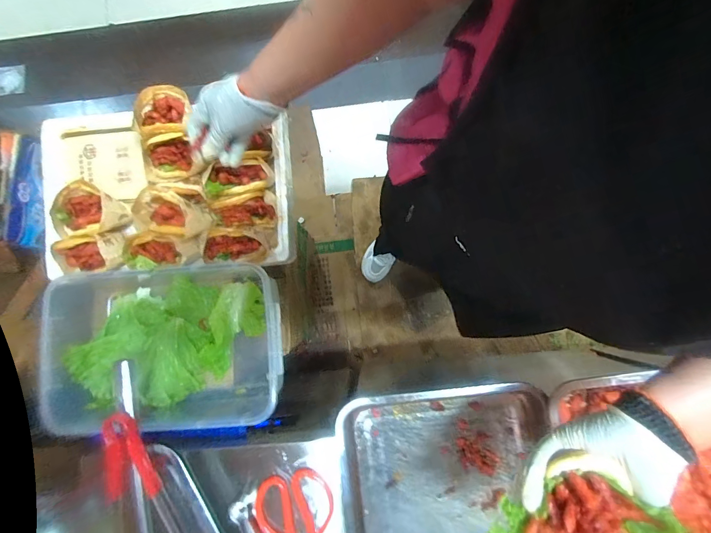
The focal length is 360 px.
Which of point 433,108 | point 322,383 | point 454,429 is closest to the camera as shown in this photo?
point 433,108

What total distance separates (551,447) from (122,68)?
192.0 centimetres

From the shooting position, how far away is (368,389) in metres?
1.28

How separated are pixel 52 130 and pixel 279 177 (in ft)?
1.46

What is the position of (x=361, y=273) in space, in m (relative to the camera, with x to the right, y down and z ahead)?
(0.022, 0.027, 1.398)

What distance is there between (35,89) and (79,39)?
0.881 feet

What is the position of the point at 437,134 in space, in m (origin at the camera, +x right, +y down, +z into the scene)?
(0.092, -0.148, 0.402)

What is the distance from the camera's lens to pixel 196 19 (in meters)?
1.45

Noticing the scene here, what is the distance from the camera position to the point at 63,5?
1.49 metres

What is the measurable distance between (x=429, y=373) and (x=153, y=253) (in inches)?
39.56

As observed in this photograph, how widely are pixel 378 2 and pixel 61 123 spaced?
25.79 inches

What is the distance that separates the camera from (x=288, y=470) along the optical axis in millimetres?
524

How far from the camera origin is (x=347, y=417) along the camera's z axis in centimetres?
49.6

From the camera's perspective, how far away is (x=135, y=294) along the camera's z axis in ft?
2.26

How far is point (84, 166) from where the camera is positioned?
66.9 cm

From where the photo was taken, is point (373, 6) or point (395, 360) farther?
point (395, 360)

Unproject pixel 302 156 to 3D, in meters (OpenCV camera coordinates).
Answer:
(-0.205, -0.425, 1.384)

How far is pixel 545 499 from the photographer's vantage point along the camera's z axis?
0.31 metres

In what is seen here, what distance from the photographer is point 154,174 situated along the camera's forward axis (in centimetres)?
62.8

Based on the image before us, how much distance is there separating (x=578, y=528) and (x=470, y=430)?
0.721ft

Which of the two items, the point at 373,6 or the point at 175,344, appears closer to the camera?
the point at 373,6

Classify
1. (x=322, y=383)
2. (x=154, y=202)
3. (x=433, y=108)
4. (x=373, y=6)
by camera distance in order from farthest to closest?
1. (x=322, y=383)
2. (x=154, y=202)
3. (x=433, y=108)
4. (x=373, y=6)

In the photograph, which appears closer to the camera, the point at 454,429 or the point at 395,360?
the point at 454,429
